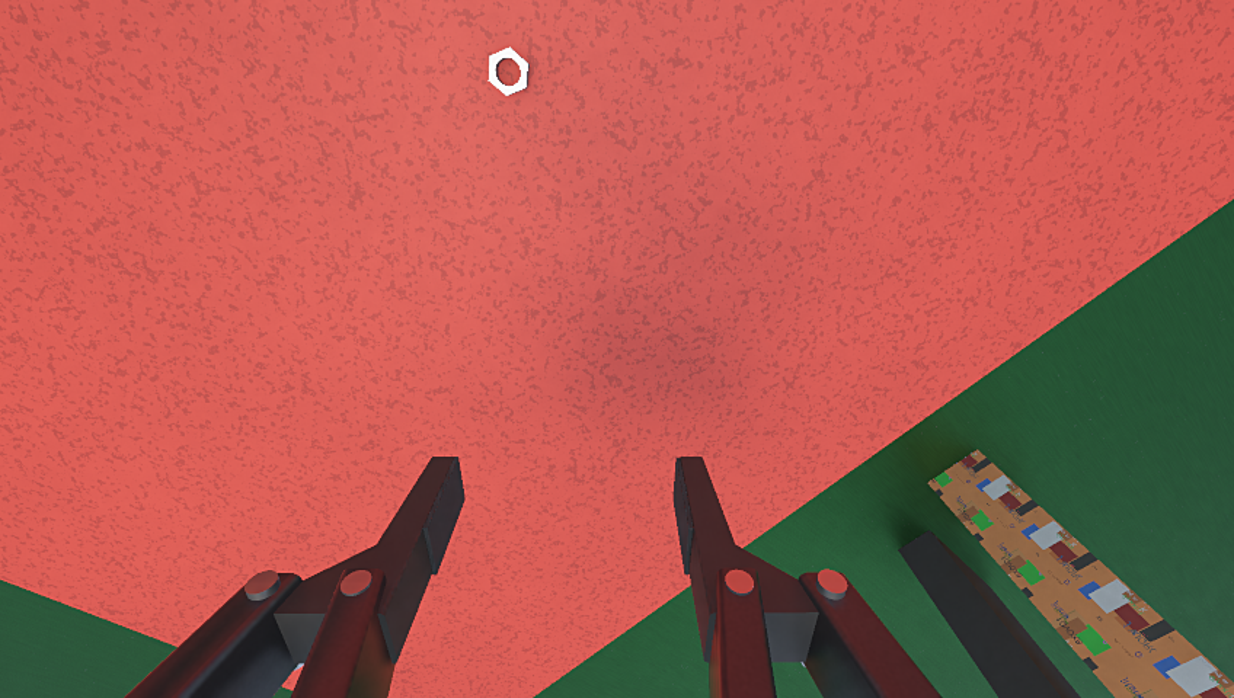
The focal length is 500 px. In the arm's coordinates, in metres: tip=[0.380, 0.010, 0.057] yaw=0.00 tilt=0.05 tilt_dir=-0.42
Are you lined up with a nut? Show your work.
Nut: pixel (495, 76)
Going straight down, the gripper lands at: (576, 298)
Offset right in the picture ≈ -0.025 m
Offset up in the picture ≈ 0.085 m
Picture right, in the arm's axes = (cos(yaw), sin(yaw)) = (cos(0.00), sin(0.00)) = (1.000, 0.000)
Picture up, in the arm's axes = (-sin(yaw), cos(yaw)) = (0.000, 1.000)
Move = offset right × picture right + offset up × picture up = -0.025 × (1.000, 0.000) + 0.085 × (0.000, 1.000) = (-0.025, 0.085) m
Goal = tip + move = (0.380, 0.010) + (-0.025, 0.085) = (0.355, 0.095) m
Length of the move = √((-0.025)² + 0.085²) = 0.089 m
Lined up (within 0.02 m)? 0.089 ≥ 0.02, so no
